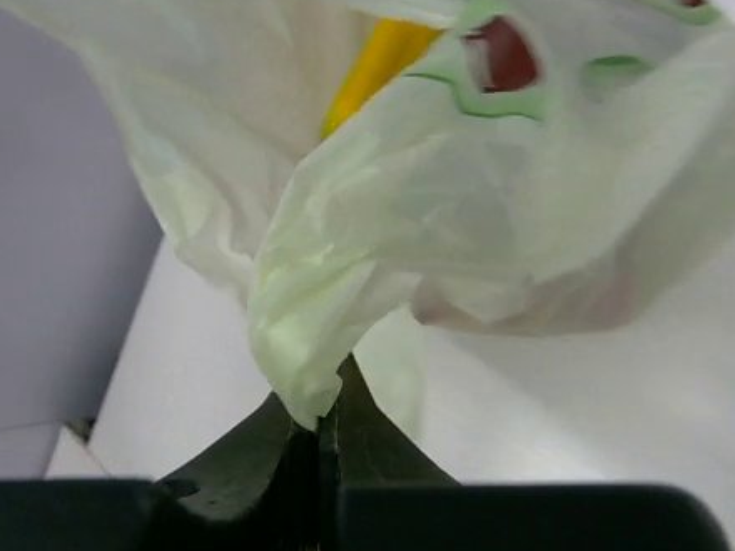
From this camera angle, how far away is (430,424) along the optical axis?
1.398 ft

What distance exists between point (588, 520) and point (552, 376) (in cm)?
36.9

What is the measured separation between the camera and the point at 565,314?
0.379 metres

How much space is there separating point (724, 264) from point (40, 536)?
1.210ft

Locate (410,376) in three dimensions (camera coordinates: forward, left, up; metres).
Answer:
(0.439, -0.028, -0.067)

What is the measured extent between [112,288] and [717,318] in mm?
534

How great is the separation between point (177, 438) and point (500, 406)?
0.990ft

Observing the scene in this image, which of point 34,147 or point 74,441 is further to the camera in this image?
point 74,441

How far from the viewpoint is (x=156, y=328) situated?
0.602 metres

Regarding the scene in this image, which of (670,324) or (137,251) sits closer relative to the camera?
(670,324)

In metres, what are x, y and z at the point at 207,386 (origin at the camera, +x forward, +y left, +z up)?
(0.552, 0.134, -0.093)

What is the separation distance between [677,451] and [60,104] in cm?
51.6

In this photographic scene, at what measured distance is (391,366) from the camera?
0.448 meters

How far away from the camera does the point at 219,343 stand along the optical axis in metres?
0.549

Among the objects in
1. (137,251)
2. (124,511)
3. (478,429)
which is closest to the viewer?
(124,511)

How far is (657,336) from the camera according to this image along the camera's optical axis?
0.356 meters

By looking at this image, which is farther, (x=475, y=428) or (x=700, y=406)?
(x=475, y=428)

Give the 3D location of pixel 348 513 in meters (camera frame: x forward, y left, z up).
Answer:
(0.033, 0.001, -0.012)

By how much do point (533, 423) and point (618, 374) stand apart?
5.7cm

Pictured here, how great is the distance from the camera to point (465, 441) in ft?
1.349

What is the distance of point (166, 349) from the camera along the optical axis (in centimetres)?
58.9

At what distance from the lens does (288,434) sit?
0.307 ft

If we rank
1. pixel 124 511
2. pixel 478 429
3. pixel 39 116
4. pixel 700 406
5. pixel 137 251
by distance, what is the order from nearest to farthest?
pixel 124 511
pixel 700 406
pixel 478 429
pixel 39 116
pixel 137 251
